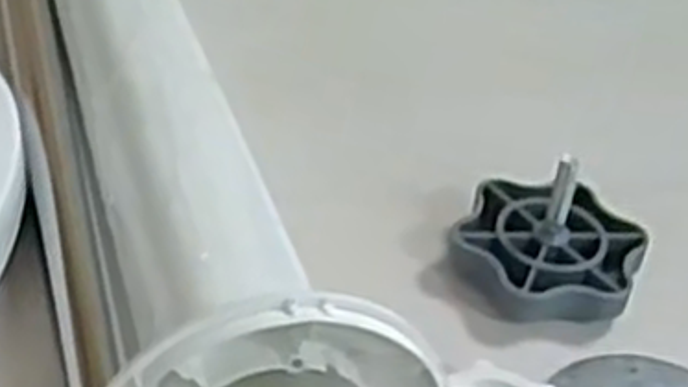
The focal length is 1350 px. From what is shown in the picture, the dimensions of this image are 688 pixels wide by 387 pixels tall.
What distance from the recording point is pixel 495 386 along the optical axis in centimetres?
47.9

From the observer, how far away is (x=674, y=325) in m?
0.534

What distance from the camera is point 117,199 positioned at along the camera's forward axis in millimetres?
481

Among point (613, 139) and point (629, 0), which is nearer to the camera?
point (613, 139)

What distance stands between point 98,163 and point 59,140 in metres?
0.047

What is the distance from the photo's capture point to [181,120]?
489 millimetres

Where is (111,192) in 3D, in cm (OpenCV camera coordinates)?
(-8.4, 0.0, 48.7)

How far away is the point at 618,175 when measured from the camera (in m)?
0.605

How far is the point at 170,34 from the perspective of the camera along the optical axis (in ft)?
1.798

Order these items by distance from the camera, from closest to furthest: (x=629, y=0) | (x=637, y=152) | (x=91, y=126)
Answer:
(x=91, y=126)
(x=637, y=152)
(x=629, y=0)

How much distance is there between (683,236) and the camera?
577mm

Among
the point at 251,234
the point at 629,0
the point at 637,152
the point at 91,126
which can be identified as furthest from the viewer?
the point at 629,0

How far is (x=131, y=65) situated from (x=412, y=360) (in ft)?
0.636

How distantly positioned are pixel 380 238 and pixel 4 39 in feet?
0.672

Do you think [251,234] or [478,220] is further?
[478,220]

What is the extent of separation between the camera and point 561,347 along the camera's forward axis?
0.521 meters

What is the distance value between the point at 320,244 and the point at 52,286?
114 millimetres

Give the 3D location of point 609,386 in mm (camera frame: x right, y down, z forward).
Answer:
(99, 72, 507)

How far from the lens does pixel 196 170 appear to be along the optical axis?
0.466 m

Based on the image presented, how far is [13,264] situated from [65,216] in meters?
0.027

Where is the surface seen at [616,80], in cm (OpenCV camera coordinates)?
(13.5, -5.6, 66.8)

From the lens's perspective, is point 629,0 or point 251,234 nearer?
point 251,234

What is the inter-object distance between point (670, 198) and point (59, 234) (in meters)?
0.266
